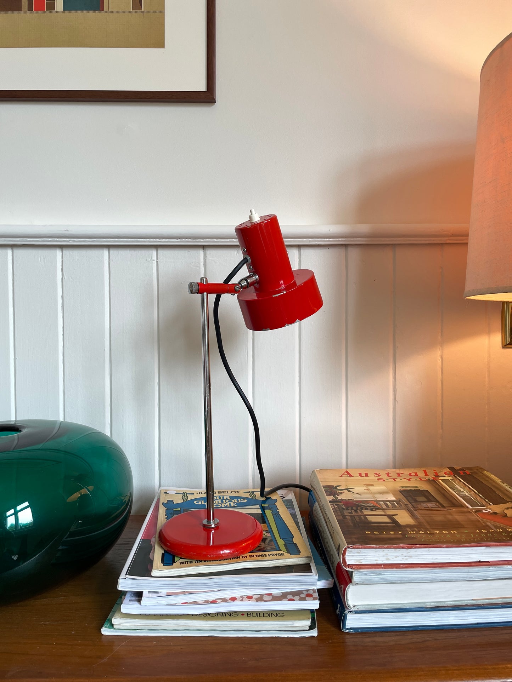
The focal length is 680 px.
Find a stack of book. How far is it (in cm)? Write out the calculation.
Pixel: (223, 582)
Edges: (120, 588), (329, 576)
Span in pixels = √((329 - 120)² + (588 - 576)²) = 209 px
Physical span ≈ 22.8 cm
Depth = focal length · physical span / span in pixels = 680 · 22.8 / 209 = 74.2 cm
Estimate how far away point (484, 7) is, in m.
1.047
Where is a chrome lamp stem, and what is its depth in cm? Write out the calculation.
Pixel: (207, 408)
Edges: (203, 277), (211, 526)
Span in pixels = √((211 - 203)² + (526 - 277)²) = 249 px
Physical span ≈ 30.4 cm
Depth = focal length · physical span / span in pixels = 680 · 30.4 / 249 = 83.0 cm
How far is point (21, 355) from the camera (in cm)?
105.4
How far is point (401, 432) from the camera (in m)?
1.078
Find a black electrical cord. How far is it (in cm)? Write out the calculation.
Pixel: (242, 393)
Edges: (224, 281), (271, 494)
Span in pixels = √((271 - 224)² + (494 - 281)²) = 218 px
Physical span ≈ 30.6 cm
Depth = focal length · physical span / span in pixels = 680 · 30.6 / 218 = 95.4 cm
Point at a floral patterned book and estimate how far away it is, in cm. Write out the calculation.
Pixel: (226, 603)
Edges: (121, 607), (317, 599)
Span in pixels = √((317 - 121)² + (607 - 599)²) = 196 px
Physical span ≈ 21.2 cm
Depth = focal length · physical span / span in pixels = 680 · 21.2 / 196 = 73.6 cm
